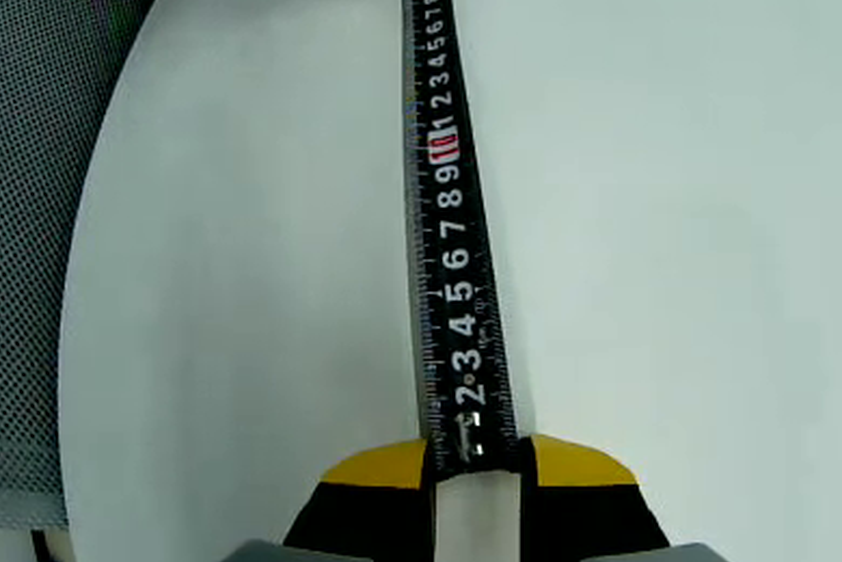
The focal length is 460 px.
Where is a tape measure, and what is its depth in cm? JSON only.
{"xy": [467, 400], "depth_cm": 11.2}
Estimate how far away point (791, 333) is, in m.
0.134
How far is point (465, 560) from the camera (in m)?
0.109
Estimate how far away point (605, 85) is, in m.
0.173
